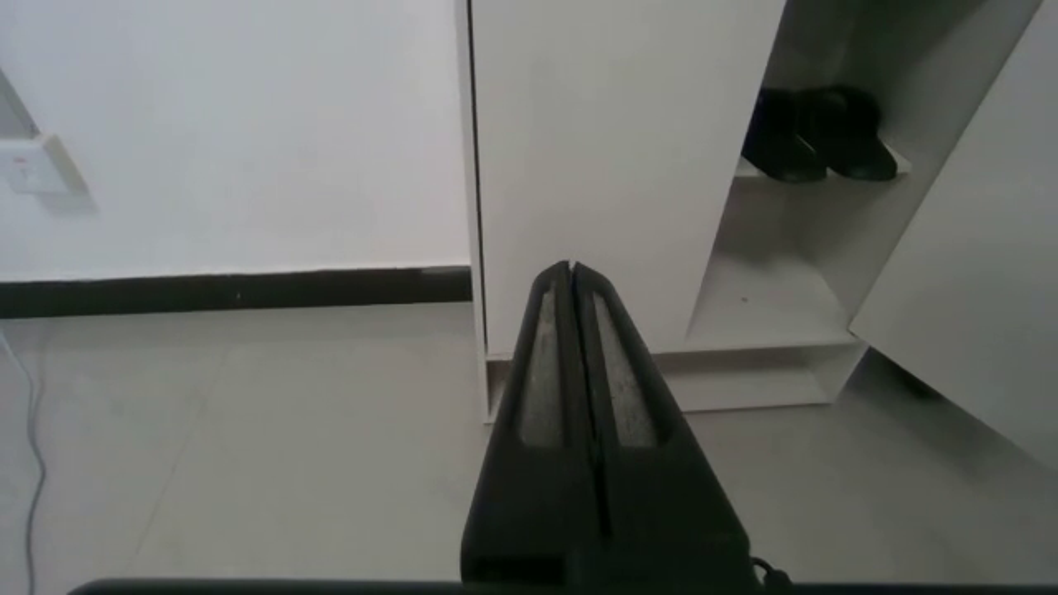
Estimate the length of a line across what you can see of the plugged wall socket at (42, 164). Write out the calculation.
Real size: about 8.3 cm
Endpoints: (42, 134), (42, 192)
Apparent size = 192 - 134 = 58 px
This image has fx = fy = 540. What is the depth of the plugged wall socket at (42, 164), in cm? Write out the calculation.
Distance from the camera = focal length * real size / apparent size = 540 * 8.3 / 58 = 77.3 cm
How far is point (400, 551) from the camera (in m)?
0.686
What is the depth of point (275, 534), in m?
0.693
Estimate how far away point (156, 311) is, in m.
0.928
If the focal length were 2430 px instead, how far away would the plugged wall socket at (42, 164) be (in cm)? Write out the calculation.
Distance from the camera = focal length * real size / apparent size = 2430 * 8.3 / 58 = 347.7 cm
